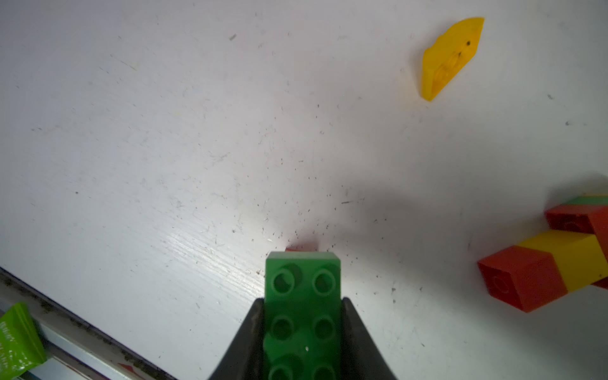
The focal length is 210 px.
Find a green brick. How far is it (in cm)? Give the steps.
Location: (302, 323)
Edges: (264, 315), (340, 316)
Apparent span = √((340 - 264)² + (316 - 315)²) = 76 px
True span ≈ 2.9 cm
Depth = focal length × true span / apparent span = 210 × 2.9 / 76 = 8.0 cm
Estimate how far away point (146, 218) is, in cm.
20.0
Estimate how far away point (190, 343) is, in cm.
19.4
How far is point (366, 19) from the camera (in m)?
0.214
